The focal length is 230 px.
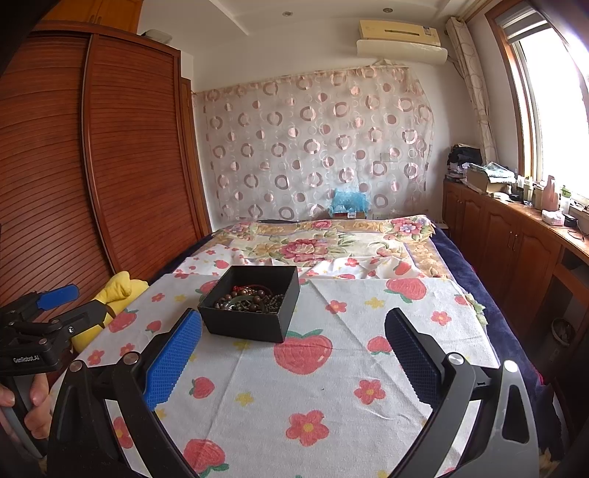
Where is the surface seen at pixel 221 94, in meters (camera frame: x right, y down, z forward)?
(-0.747, -1.588, 1.870)

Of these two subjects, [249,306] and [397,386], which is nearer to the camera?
[397,386]

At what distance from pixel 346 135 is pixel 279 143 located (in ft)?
2.09

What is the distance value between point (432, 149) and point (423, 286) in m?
2.00

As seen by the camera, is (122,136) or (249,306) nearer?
(249,306)

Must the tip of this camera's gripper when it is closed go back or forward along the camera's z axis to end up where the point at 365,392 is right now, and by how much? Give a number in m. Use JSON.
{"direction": "forward", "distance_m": 0.082}

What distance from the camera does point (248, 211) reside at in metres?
2.35

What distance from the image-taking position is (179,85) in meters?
1.05

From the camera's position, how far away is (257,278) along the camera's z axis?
41.3cm

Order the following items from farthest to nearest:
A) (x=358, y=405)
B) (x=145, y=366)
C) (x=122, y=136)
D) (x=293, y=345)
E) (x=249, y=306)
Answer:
(x=122, y=136) → (x=249, y=306) → (x=293, y=345) → (x=358, y=405) → (x=145, y=366)

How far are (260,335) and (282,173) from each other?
6.597ft

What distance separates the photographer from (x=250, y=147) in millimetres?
2066

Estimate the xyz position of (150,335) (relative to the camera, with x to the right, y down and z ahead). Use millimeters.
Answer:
(-255, 157, 325)

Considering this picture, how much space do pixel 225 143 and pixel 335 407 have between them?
2.38 meters

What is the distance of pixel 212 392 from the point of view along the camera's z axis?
0.750 ft

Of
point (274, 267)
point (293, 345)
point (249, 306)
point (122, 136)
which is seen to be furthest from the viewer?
point (122, 136)

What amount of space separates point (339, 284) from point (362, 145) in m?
1.86

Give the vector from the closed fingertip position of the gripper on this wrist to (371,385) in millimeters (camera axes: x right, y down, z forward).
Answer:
(91, 125, 89)

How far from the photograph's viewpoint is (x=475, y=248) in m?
1.33

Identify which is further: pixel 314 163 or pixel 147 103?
pixel 314 163

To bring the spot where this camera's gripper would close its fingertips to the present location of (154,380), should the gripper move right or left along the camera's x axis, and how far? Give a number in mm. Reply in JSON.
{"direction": "left", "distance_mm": 51}

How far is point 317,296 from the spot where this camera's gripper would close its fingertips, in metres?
0.27

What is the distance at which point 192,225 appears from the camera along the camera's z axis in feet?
4.57

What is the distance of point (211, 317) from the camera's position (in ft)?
1.02

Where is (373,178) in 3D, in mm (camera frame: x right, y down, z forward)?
(756, -655, 1989)

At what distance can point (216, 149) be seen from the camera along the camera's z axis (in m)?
2.12

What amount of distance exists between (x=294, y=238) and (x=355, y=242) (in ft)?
1.24
